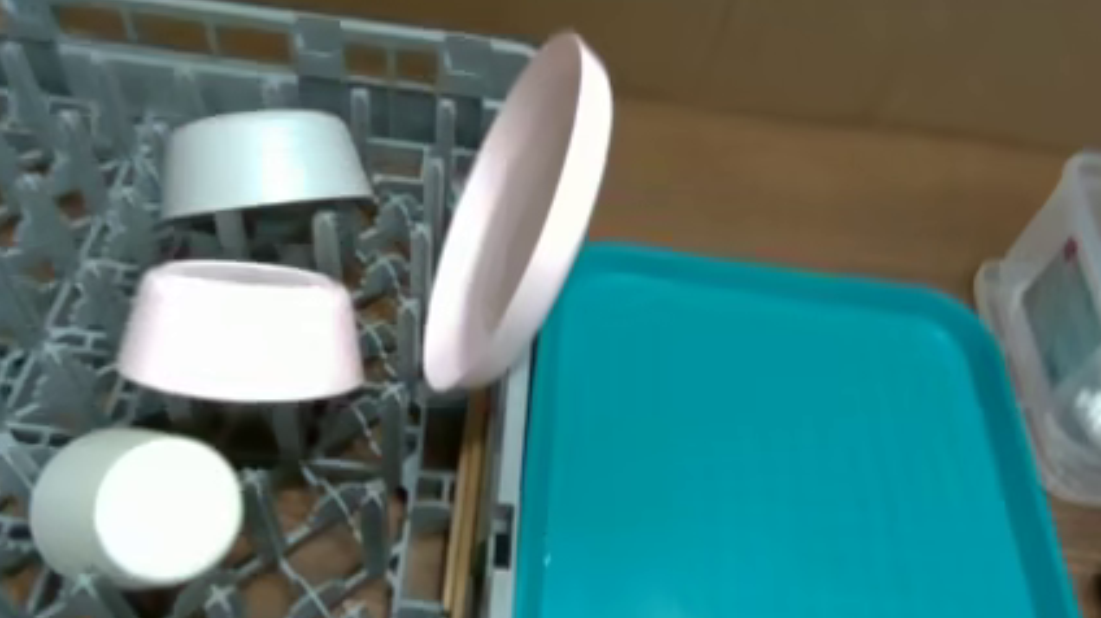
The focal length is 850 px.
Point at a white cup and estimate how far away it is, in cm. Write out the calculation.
Position in the image: (133, 510)
Edges: (122, 584), (151, 431)
Apparent span = √((151 − 122)² + (584 − 431)²) = 156 px
True span ≈ 5.8 cm
Distance from the camera = focal length × true span ÷ apparent span = 850 × 5.8 ÷ 156 = 31.6 cm
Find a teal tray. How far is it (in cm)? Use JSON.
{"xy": [785, 528], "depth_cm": 47.0}
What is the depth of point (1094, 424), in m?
0.501
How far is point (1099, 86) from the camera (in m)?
0.654
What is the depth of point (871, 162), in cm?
66.9
